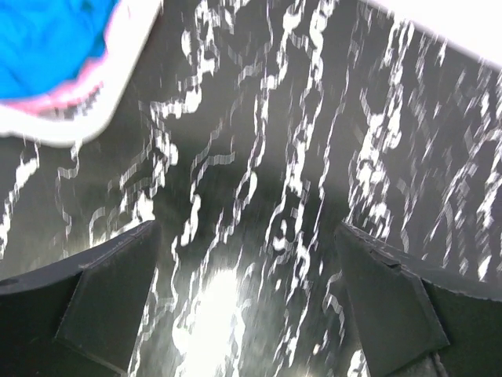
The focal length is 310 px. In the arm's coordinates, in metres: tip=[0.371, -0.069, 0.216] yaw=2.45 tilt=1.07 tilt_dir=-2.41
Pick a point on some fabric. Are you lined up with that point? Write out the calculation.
Fabric: pixel (72, 92)
Going straight down, the gripper lands at: (201, 240)
Offset right in the picture ≈ -0.144 m
Offset up in the picture ≈ 0.148 m
Picture right, in the arm's axes = (cos(yaw), sin(yaw)) = (cos(2.45), sin(2.45)) = (-0.770, 0.638)
Picture up, in the arm's axes = (-sin(yaw), cos(yaw)) = (-0.638, -0.770)
Move = offset right × picture right + offset up × picture up = -0.144 × (-0.770, 0.638) + 0.148 × (-0.638, -0.770) = (0.016, -0.206) m
Target = tip + move = (0.371, -0.069) + (0.016, -0.206) = (0.387, -0.275) m
Distance to move = √(0.016² + (-0.206)²) = 0.207 m
Lined up (within 0.02 m)? 0.207 ≥ 0.02, so no
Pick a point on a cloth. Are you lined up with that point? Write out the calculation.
Cloth: pixel (49, 37)
Going straight down, the gripper lands at: (201, 240)
Offset right in the picture ≈ -0.156 m
Offset up in the picture ≈ 0.182 m
Picture right, in the arm's axes = (cos(yaw), sin(yaw)) = (cos(2.45), sin(2.45)) = (-0.770, 0.638)
Picture up, in the arm's axes = (-sin(yaw), cos(yaw)) = (-0.638, -0.770)
Move = offset right × picture right + offset up × picture up = -0.156 × (-0.770, 0.638) + 0.182 × (-0.638, -0.770) = (0.004, -0.240) m
Target = tip + move = (0.371, -0.069) + (0.004, -0.240) = (0.375, -0.309) m
Distance to move = √(0.004² + (-0.240)²) = 0.240 m
Lined up (within 0.02 m)? 0.240 ≥ 0.02, so no
